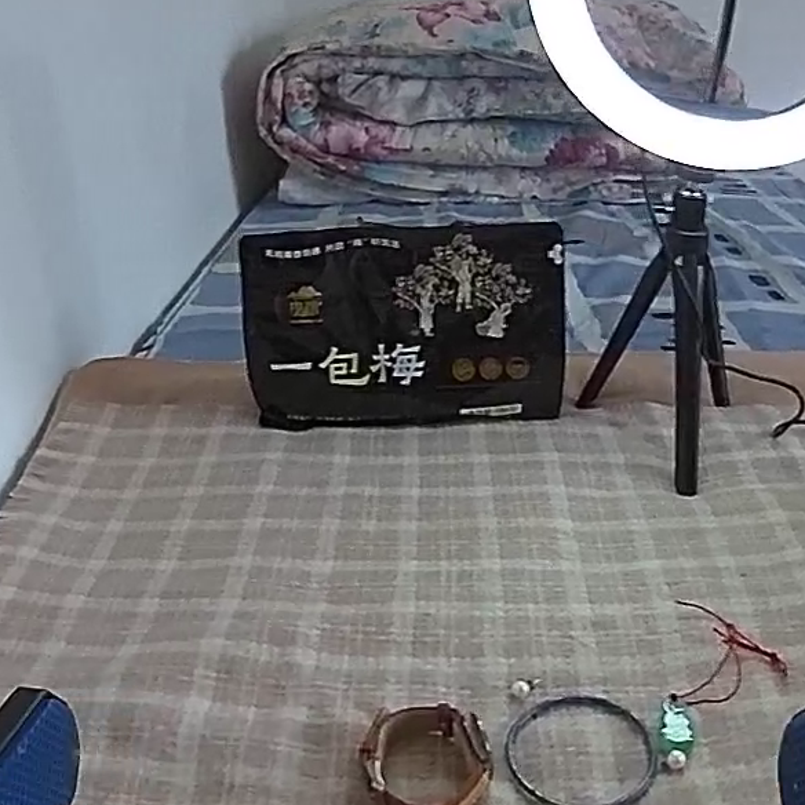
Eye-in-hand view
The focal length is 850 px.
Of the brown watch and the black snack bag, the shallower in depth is the brown watch.
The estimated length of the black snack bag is 23.5 cm.
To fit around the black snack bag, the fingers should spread 14.4 cm.
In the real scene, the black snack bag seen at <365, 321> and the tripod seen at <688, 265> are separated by 23.3 cm, point to point.
